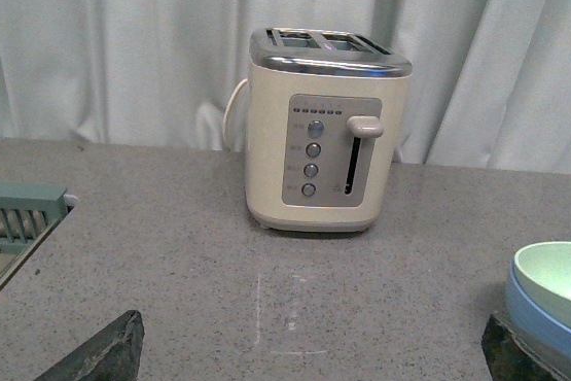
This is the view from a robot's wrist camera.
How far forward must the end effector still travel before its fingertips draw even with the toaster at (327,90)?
31.9 centimeters

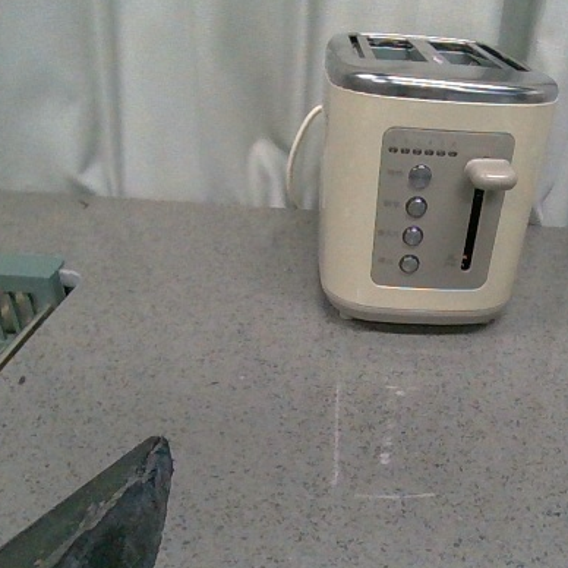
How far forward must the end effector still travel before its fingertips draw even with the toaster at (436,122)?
31.8 centimeters

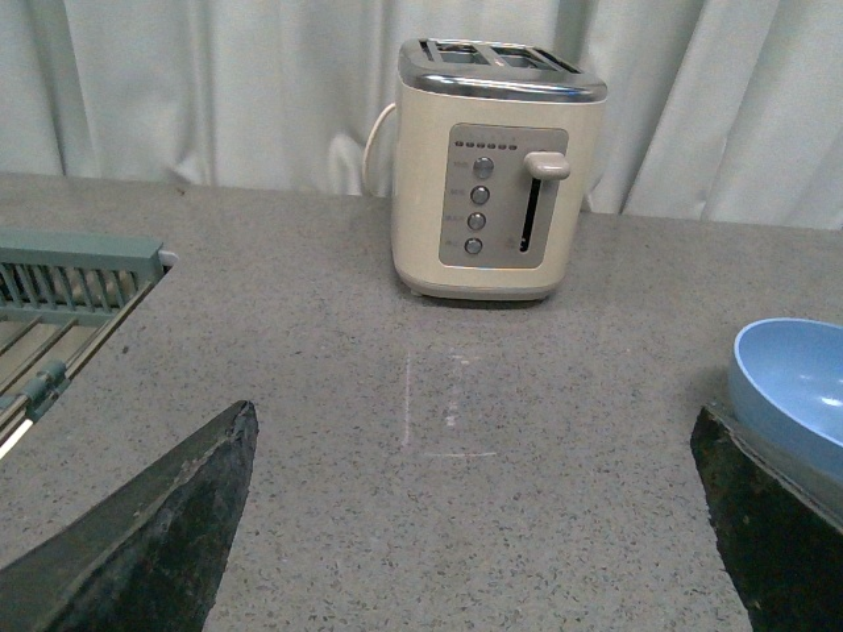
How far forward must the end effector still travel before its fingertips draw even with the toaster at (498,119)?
31.9 centimeters

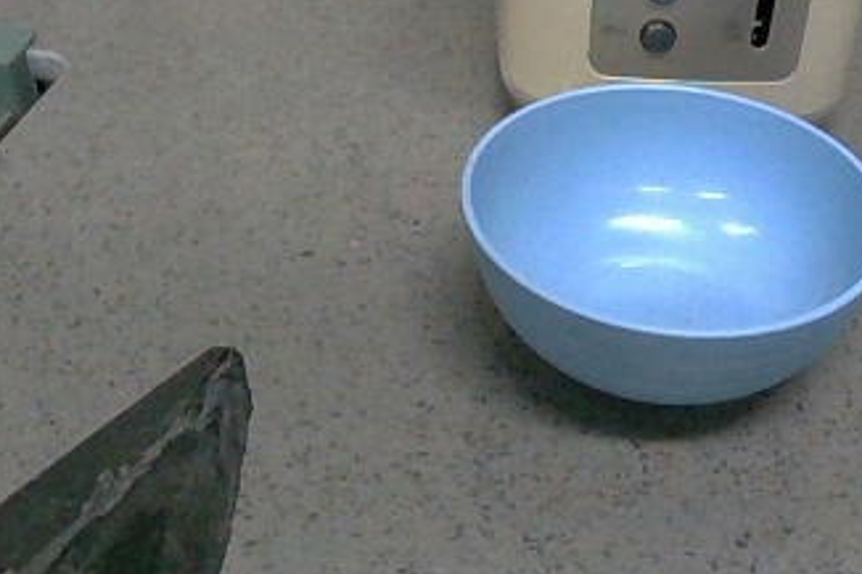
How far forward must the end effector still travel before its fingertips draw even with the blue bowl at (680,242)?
26.1 centimeters

